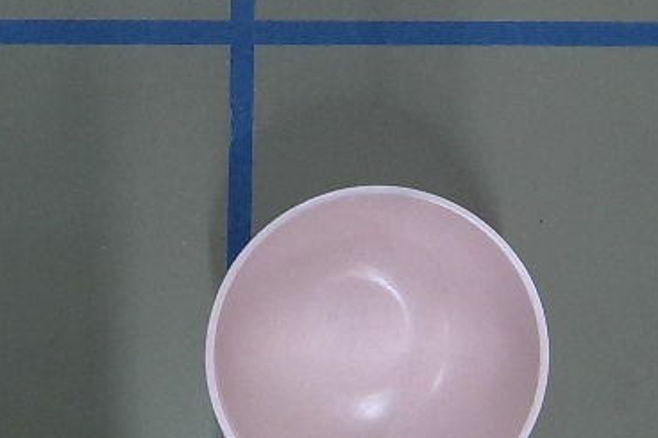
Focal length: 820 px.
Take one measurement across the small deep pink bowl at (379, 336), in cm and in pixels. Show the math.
Actual size ≈ 12.6 cm
Edges: (206, 356), (548, 356)
Apparent size = 548 − 206 = 342 px
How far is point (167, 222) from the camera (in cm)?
35.3
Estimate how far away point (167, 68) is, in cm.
35.0
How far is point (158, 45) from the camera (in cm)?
35.0
